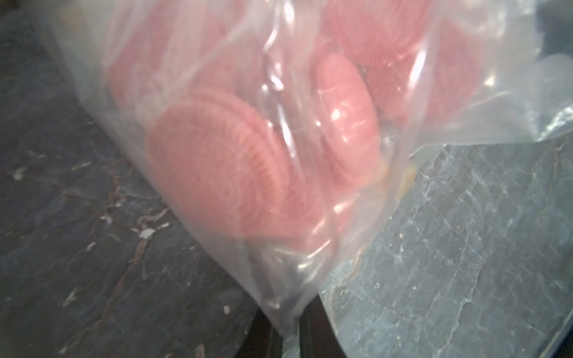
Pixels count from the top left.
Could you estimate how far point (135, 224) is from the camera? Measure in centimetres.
8.3 cm.
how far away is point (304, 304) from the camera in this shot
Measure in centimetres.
7.5 cm.
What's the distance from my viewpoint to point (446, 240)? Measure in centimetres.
12.8 cm.
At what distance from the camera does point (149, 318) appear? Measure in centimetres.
8.3 cm.
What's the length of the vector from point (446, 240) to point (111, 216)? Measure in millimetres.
180 mm.
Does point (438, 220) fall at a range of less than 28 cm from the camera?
Yep.
